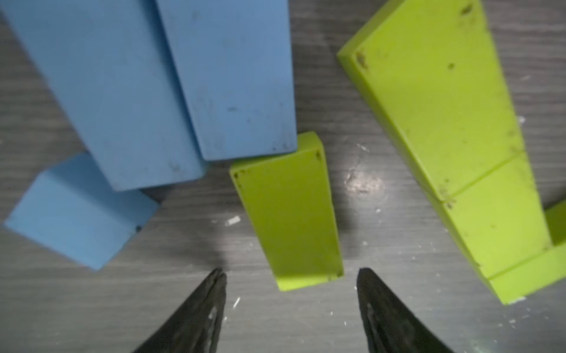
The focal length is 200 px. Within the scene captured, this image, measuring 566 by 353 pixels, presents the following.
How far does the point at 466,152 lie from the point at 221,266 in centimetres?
10.8

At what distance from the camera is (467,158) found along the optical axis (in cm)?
6.3

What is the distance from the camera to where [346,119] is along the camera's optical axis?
69 millimetres

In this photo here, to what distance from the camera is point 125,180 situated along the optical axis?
2.44 inches

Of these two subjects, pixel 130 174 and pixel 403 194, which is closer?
pixel 130 174

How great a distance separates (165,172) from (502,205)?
118 mm

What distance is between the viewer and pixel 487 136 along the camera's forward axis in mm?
61

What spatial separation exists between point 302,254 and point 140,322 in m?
0.108

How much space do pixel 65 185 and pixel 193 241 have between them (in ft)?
0.152

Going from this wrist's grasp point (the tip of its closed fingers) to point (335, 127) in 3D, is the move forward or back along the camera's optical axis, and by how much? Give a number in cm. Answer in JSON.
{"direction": "back", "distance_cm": 2.5}

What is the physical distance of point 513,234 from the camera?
0.261ft

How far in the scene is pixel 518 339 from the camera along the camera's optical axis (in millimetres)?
156

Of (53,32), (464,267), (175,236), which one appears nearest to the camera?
(53,32)

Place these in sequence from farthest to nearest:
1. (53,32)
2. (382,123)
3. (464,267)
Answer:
(464,267) → (382,123) → (53,32)

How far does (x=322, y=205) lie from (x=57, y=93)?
0.078m

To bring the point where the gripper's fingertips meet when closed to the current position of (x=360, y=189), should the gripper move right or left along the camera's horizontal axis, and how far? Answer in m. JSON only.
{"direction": "right", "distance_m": 0.030}

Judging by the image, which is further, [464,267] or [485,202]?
[464,267]

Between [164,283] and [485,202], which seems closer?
[485,202]

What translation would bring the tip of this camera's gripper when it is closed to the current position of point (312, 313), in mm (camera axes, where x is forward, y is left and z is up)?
(25, -15, -31)

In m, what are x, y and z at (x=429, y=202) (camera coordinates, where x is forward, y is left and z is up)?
(0.088, -0.063, -0.014)

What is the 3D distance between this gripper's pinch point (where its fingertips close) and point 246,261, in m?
0.022

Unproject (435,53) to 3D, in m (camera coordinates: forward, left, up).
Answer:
(0.050, -0.037, 0.027)

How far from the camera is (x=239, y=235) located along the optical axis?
0.089 metres

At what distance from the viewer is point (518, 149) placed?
63mm

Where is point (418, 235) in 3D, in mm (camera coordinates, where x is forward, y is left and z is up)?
(97, -64, -30)

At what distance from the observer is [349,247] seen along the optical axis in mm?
97

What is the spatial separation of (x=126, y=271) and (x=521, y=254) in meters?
0.178
